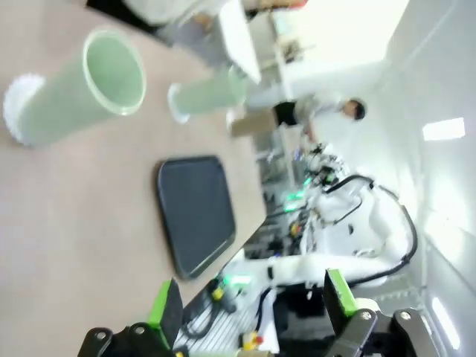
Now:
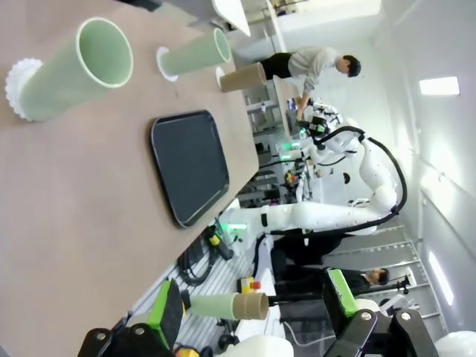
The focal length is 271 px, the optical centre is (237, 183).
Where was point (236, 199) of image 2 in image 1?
[241, 250]
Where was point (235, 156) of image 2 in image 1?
[243, 205]
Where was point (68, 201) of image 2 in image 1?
[62, 242]
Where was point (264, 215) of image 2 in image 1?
[270, 267]
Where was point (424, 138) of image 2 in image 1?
[428, 185]
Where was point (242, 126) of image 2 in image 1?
[250, 174]
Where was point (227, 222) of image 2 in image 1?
[231, 275]
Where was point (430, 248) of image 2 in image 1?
[434, 294]
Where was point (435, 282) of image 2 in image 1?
[439, 327]
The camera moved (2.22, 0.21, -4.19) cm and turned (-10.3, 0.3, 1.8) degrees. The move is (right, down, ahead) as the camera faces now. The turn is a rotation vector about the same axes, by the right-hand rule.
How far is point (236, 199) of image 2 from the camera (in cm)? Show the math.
Same point in image 1: (241, 250)
Lens distortion: small
Without the rotation = (241, 250) rotated by (10.3, -0.3, -1.8) degrees = (241, 200)
Parallax in x = 241 - 236 = 5 px, too small to triangulate
Estimated depth ≈ 125.3 cm
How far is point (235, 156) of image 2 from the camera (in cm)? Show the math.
Same point in image 1: (243, 205)
Lens distortion: small
Without the rotation = (243, 205) rotated by (10.3, -0.3, -1.8) degrees = (242, 156)
Parallax in x = 242 - 235 = 7 px, too small to triangulate
Estimated depth ≈ 98.4 cm
